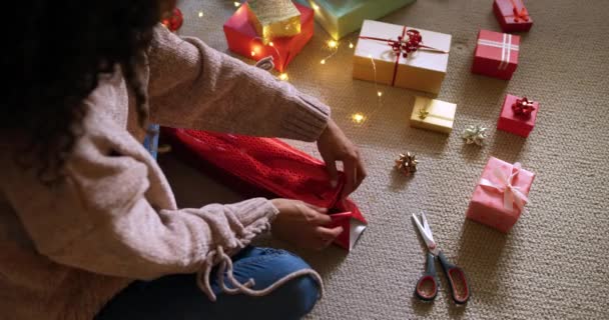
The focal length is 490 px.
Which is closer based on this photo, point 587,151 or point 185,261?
point 185,261

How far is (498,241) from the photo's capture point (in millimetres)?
955

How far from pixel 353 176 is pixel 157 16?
1.69 feet

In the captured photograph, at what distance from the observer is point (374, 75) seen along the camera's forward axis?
1.15m

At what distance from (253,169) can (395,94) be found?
0.41m

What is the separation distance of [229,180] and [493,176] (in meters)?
0.51

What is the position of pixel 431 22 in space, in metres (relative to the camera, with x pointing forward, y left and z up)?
(1.27, -0.33, 0.36)

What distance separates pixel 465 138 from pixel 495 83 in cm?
19

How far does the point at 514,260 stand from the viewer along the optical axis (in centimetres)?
94

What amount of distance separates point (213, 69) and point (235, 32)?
1.37 ft

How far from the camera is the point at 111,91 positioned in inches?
22.9

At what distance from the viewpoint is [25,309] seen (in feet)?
2.07

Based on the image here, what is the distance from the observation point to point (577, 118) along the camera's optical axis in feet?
3.61

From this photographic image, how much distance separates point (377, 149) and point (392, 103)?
0.44 ft

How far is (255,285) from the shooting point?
2.48 ft

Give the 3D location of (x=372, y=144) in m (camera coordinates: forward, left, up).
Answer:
(1.08, -0.15, 0.03)

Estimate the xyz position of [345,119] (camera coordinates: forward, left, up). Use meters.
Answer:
(1.12, -0.09, 0.09)

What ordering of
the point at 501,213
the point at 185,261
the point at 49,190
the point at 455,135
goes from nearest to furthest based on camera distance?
the point at 49,190 < the point at 185,261 < the point at 501,213 < the point at 455,135

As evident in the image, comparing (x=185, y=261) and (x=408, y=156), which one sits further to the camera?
(x=408, y=156)

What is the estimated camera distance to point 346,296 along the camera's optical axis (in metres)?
0.91

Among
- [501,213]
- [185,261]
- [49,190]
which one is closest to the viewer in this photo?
[49,190]

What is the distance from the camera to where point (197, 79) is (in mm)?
777

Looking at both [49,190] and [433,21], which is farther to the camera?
[433,21]
